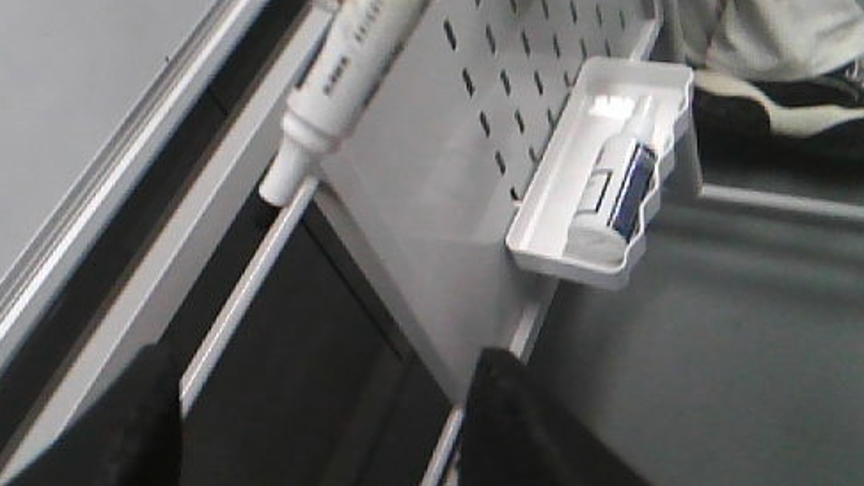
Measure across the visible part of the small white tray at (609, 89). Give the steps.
True span ~ 8.6 cm
Opposite edges: (549, 147), (660, 186)
Span in the image = sqrt((660 - 549)**2 + (186 - 147)**2) = 118 px
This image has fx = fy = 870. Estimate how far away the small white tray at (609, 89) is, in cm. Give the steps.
Distance = focal length * true span / span in the image = 870 * 8.6 / 118 = 63.4 cm
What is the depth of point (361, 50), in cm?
15.7
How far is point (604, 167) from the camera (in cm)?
63.3
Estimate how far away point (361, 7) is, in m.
0.156
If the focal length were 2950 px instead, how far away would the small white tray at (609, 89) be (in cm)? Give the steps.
Distance = focal length * true span / span in the image = 2950 * 8.6 / 118 = 215.0 cm
